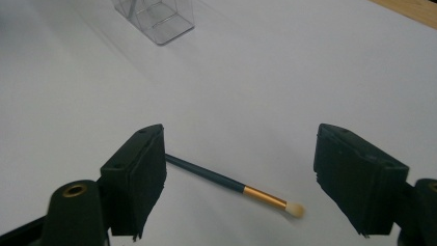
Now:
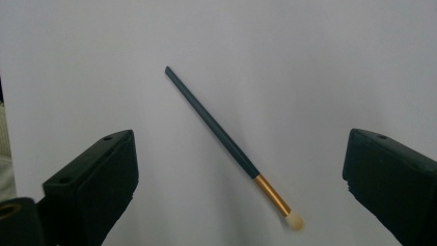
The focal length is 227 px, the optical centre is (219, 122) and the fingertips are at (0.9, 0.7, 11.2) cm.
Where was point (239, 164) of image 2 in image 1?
[227, 187]
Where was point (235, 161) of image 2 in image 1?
[221, 186]
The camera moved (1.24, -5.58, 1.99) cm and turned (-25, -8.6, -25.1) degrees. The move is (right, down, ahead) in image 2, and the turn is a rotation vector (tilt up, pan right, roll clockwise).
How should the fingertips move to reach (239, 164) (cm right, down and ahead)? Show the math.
In image 1: (227, 187)
Lens distortion: small
Without the rotation = (227, 187) rotated by (25, 8.6, 25.1) degrees = (254, 94)
Shift in y = 94 - 164 = -70 px
Pixels from centre = 94 - 122 = -28 px
Depth = (focal length * move down - pixels from centre * move ahead) / shift = (227 * (-5.58) - (-28) * 1.99) / (-70) = (-1266.66 - (-55.72)) / (-70) = -1210.94 / (-70) = 17.3 cm
Right of the camera = (x - centre x) * depth / focal length = (239 - 219) * 17.3 / 227 = 1.5 cm
Down from the camera = (y - centre y) * depth / focal length = (164 - 122) * 17.3 / 227 = 3.2 cm
Offset = (right, down, depth) - fingertips = (1.5, 3.2, 17.3) - (0.9, 0.7, 11.2) = (0.6, 2.5, 6.1) cm
Between the fingers? no
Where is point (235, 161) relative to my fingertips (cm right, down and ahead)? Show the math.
In image 1: (221, 186)
Lens distortion: small
Without the rotation = (221, 186) rotated by (25, 8.6, 25.1) degrees = (249, 90)
Shift in y = 90 - 161 = -71 px
Pixels from centre = 90 - 122 = -32 px
Depth = (focal length * move down - pixels from centre * move ahead) / shift = (227 * (-5.58) - (-32) * 1.99) / (-71) = (-1266.66 - (-63.68)) / (-71) = -1202.98 / (-71) = 16.9 cm
Right of the camera = (x - centre x) * depth / focal length = (235 - 219) * 16.9 / 227 = 1.2 cm
Down from the camera = (y - centre y) * depth / focal length = (161 - 122) * 16.9 / 227 = 2.9 cm
Offset = (right, down, depth) - fingertips = (1.2, 2.9, 16.9) - (0.9, 0.7, 11.2) = (0.3, 2.2, 5.7) cm
Between the fingers? no
